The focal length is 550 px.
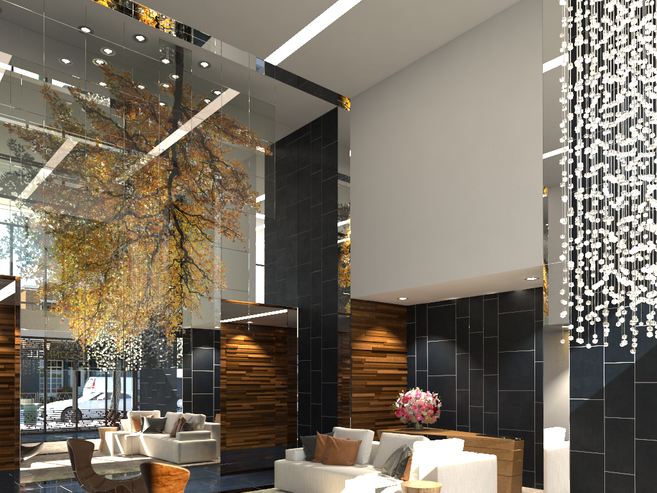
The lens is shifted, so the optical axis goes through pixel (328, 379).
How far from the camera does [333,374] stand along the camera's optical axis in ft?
29.4

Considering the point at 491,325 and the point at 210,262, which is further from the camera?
the point at 491,325

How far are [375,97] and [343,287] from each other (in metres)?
2.84

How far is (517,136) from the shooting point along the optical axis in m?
6.48

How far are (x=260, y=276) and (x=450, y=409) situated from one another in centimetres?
381

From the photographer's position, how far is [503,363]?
806 centimetres

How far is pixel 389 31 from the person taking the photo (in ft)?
23.0

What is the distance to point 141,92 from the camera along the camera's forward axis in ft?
22.9

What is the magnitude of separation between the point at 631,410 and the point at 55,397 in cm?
676

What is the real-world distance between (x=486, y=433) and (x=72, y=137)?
6.72m

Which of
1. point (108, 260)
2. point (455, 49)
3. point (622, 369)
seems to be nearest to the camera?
point (622, 369)

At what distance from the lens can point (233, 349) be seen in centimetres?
1222

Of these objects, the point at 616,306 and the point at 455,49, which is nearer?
the point at 616,306

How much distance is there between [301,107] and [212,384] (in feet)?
15.5

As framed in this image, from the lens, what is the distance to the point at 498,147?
667cm

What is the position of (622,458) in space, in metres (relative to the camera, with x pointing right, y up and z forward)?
(2.96, -0.80, 5.57)

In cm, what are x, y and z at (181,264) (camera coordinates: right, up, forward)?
(-194, 153, 732)

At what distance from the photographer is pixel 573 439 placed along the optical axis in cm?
595

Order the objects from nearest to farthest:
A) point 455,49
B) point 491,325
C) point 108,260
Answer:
point 108,260
point 455,49
point 491,325

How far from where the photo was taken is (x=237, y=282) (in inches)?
310

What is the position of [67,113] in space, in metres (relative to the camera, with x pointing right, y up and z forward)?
(-3.02, 3.08, 6.41)

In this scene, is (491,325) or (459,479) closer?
(459,479)

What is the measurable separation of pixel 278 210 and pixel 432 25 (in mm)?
3663
